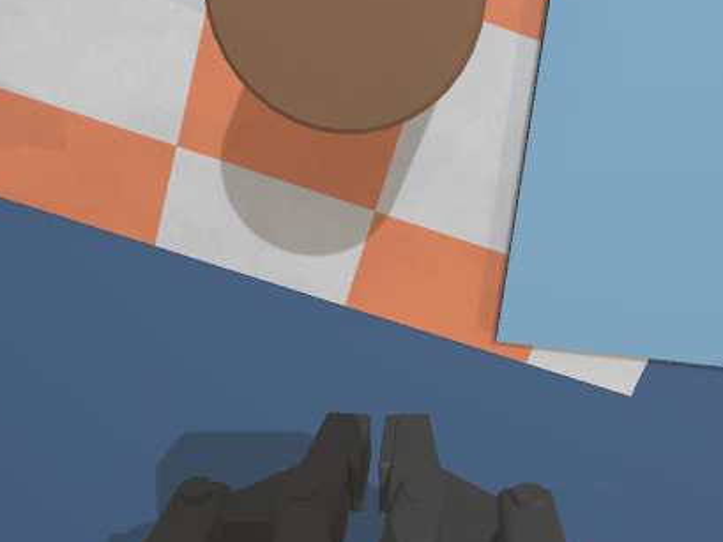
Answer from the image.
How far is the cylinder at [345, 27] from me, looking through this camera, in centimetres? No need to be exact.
About 11 centimetres.
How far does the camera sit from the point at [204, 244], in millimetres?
About 190 millimetres.
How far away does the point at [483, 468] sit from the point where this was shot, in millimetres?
About 206 millimetres.
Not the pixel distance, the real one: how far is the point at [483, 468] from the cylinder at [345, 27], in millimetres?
About 142 millimetres.
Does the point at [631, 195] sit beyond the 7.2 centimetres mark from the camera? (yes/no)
Yes.
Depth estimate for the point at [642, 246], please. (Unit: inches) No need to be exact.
About 7 inches.
